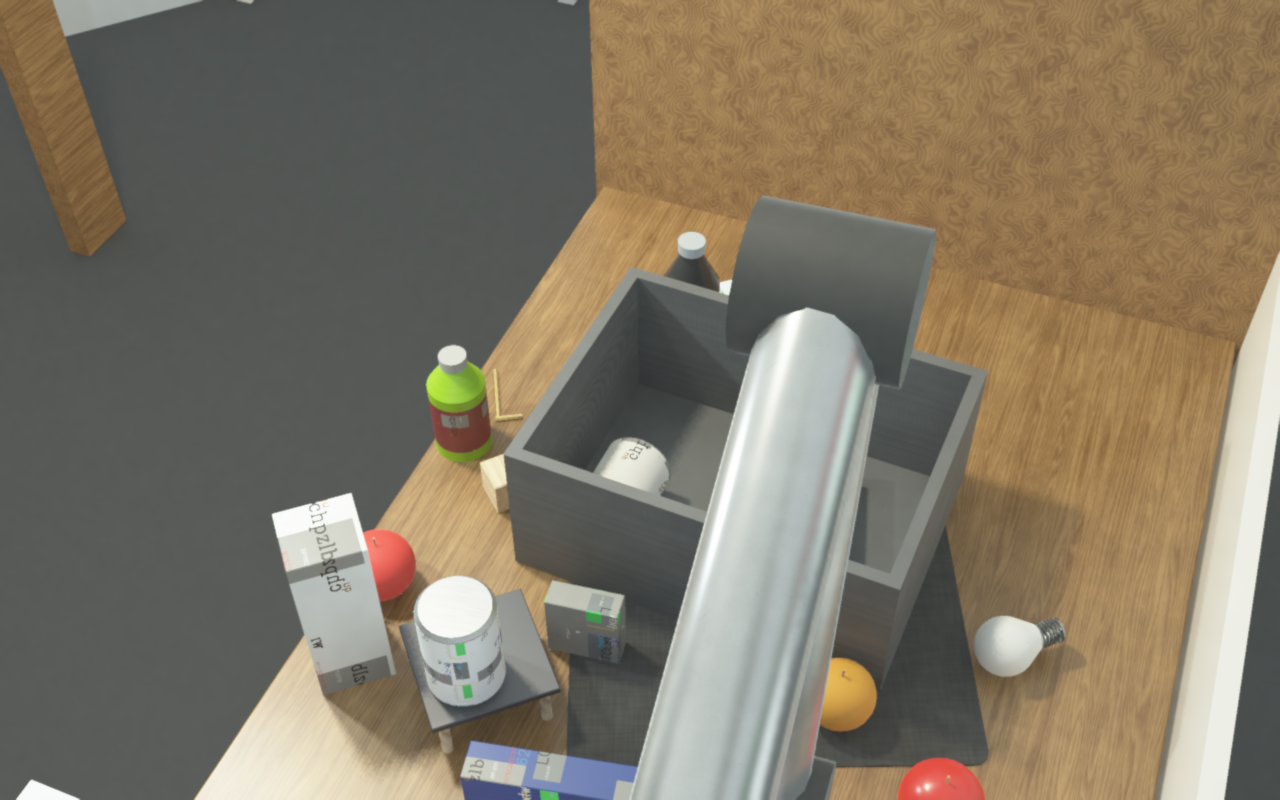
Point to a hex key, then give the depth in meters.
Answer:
[497, 401], 1.716 meters

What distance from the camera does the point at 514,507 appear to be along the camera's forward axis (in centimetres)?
149.1

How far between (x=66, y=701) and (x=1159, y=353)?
1.618m

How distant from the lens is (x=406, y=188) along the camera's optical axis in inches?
119.65

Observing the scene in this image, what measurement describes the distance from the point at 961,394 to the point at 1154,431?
0.299 m

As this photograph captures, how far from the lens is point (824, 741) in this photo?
55.47 inches

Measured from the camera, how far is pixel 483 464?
1600 mm

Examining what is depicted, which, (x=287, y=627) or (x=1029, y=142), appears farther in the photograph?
(x=287, y=627)

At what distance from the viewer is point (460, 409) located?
1.598 m

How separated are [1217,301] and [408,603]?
100.2cm

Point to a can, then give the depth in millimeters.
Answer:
(460, 640), 1294 millimeters

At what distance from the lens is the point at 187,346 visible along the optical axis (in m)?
2.724

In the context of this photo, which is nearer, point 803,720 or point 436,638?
point 803,720

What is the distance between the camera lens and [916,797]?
1.302 m

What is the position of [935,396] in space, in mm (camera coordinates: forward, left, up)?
(1546, -309, 4)

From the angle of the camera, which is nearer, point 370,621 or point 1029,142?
point 370,621

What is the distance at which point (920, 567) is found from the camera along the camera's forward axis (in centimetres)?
145.3

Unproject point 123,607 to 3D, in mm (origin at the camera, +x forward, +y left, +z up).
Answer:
(2321, 810, -325)

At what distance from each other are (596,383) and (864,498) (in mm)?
317
